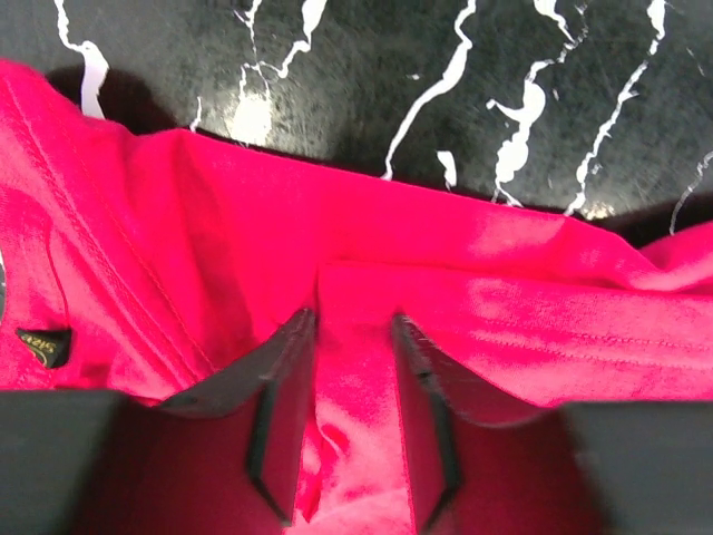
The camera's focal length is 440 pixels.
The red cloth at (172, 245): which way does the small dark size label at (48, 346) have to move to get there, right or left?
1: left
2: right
2
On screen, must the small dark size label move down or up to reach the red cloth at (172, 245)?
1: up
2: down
1
